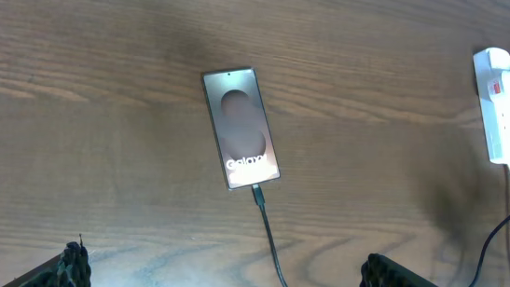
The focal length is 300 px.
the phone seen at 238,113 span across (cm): 7
